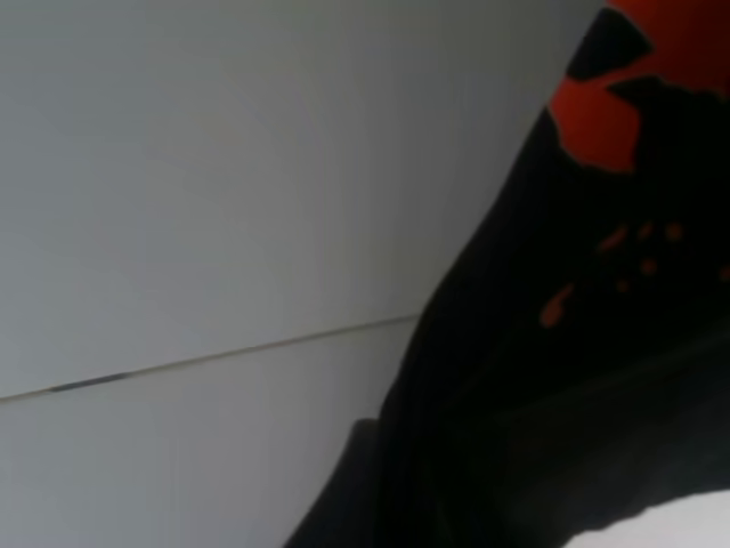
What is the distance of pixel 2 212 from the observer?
0.247m

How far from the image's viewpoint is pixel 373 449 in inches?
4.25

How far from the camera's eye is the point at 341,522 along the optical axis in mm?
87
